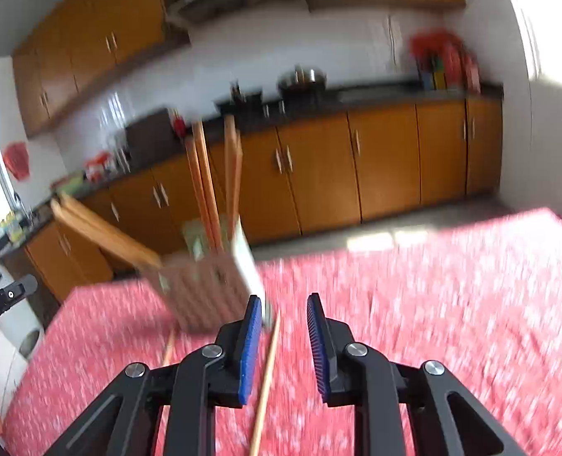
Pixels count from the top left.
How far does the camera sit from the loose chopstick at pixel (262, 404)?
0.23 m
Depth check: is the point at (335, 294) in front of the holder at pixel (206, 292) from the camera's point of view? Reply YES or NO.
NO
Give an estimate of the distance between the holder at pixel (206, 292) and the loose chopstick at pixel (262, 404).
0.14 m
Now find how far the point at (368, 66) is from the point at (503, 206).
1.42 m
